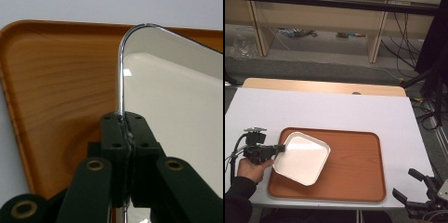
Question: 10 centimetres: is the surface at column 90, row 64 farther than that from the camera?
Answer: Yes.

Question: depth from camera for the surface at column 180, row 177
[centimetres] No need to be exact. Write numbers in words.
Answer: Six centimetres.

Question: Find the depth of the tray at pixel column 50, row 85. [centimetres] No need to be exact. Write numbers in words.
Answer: Sixteen centimetres.

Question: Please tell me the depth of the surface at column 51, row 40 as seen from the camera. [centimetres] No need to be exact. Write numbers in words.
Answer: Eighteen centimetres.

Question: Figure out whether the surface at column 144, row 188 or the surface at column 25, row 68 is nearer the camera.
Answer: The surface at column 144, row 188.

